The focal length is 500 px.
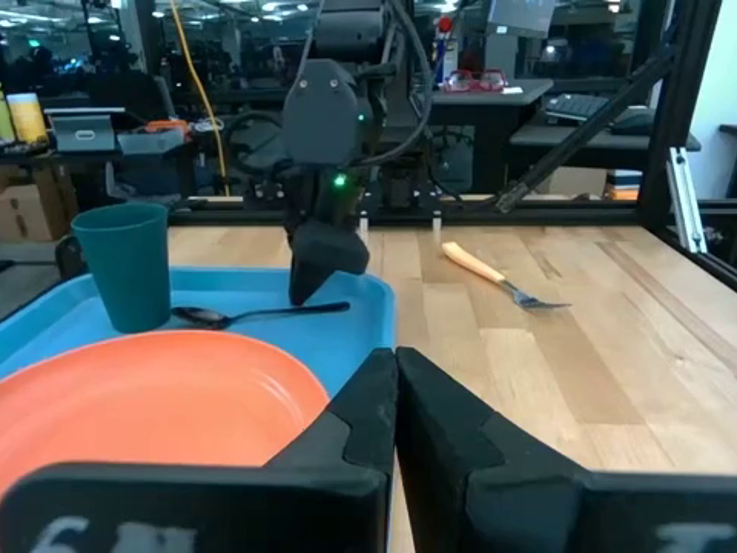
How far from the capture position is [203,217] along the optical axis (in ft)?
2.58

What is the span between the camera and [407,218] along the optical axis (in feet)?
2.51

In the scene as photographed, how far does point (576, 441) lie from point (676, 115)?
560 mm

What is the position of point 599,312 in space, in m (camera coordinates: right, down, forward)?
(0.234, 0.037, 0.515)

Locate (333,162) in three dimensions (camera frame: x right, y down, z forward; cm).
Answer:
(-2.7, -8.7, 38.0)

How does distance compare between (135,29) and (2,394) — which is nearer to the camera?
(2,394)

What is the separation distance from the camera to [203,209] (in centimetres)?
81.0

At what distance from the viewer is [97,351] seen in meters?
0.38

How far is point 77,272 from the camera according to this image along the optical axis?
0.61m

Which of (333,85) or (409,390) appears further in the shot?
(333,85)

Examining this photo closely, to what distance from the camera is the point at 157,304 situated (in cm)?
48.2

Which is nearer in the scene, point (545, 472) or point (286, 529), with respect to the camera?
point (286, 529)

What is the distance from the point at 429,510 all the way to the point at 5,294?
2.91 meters

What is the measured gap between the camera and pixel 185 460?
0.31 meters

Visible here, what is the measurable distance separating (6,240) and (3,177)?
364mm

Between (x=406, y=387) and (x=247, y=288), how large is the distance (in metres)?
0.49

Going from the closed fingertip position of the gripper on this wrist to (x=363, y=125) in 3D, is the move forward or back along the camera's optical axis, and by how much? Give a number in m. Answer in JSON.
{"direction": "forward", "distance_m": 0.268}

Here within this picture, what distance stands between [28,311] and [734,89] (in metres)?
3.34

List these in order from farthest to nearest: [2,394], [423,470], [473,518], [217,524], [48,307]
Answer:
[48,307] > [2,394] > [423,470] > [473,518] > [217,524]

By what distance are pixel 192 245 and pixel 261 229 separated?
10.9cm

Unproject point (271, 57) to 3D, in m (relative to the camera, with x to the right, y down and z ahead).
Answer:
(-0.715, -1.596, 3.593)

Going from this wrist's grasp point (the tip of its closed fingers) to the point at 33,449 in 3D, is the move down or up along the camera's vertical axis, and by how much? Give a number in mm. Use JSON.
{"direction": "down", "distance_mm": 92}

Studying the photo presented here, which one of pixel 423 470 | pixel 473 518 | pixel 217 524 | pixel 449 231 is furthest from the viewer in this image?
pixel 449 231

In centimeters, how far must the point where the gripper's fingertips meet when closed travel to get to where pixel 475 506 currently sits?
5.4

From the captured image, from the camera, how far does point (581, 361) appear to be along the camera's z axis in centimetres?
43.0

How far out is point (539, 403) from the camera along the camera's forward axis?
0.38m

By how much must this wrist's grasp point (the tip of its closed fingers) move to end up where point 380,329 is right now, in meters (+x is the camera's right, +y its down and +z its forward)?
(0.005, 0.027, 0.335)
